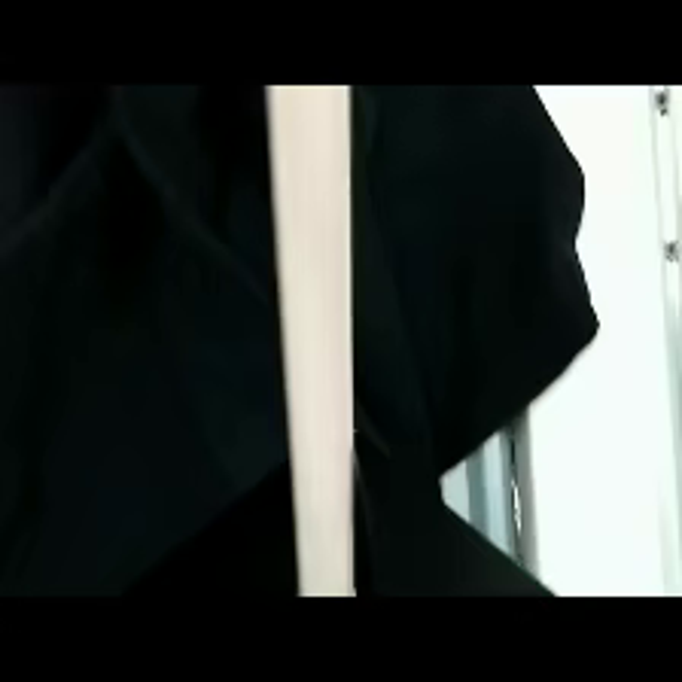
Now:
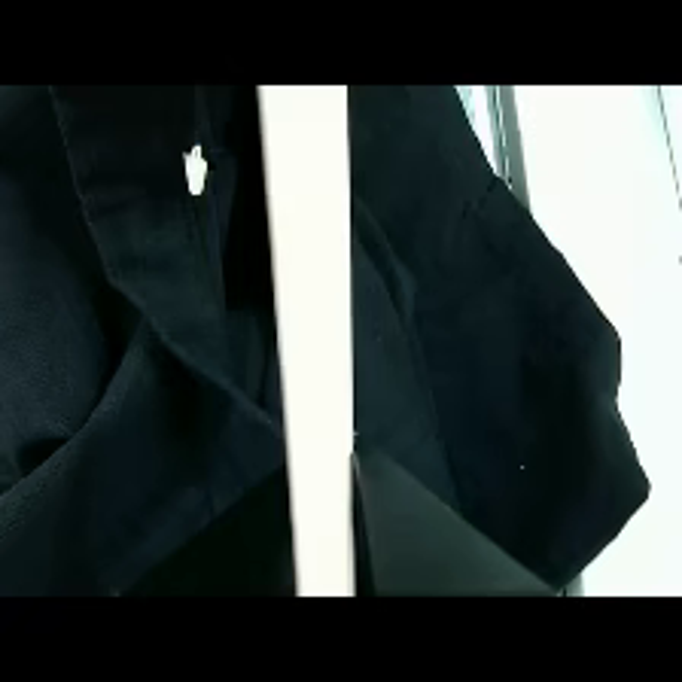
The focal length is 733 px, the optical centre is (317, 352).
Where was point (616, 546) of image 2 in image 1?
[564, 386]
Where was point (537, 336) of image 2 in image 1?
[505, 174]
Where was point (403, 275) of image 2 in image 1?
[371, 103]
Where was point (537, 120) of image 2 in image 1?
out of view
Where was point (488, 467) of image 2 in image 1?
[445, 304]
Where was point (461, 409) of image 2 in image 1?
[422, 246]
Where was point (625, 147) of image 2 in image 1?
out of view
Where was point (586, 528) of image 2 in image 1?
[534, 365]
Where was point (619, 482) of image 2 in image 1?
[571, 323]
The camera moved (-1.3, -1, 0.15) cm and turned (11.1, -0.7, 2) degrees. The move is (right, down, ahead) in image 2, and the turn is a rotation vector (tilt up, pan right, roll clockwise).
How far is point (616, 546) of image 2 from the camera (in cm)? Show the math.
Same point in image 1: (564, 386)
Lens distortion: small
With the camera's turn undone = (564, 386) rotated by (-11.1, 0.7, -2) degrees = (585, 523)
Shift in x = 585 - 616 = -31 px
Pixels from centre = 585 - 317 = 268 px
Depth = (focal length · move right - pixels from centre · move ahead) / shift = (733 · (-1.3) - 268 · 0.15) / (-31) = (-952.9 - 40.2) / (-31) = -993.1 / (-31) = 32.0 cm
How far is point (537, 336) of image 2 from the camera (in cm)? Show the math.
Same point in image 1: (505, 174)
Lens distortion: small
With the camera's turn undone = (505, 174) rotated by (-11.1, 0.7, -2) degrees = (505, 313)
Shift in x = 505 - 537 = -32 px
Pixels from centre = 505 - 317 = 188 px
Depth = (focal length · move right - pixels from centre · move ahead) / shift = (733 · (-1.3) - 188 · 0.15) / (-32) = (-952.9 - 28.2) / (-32) = -981.1 / (-32) = 30.7 cm
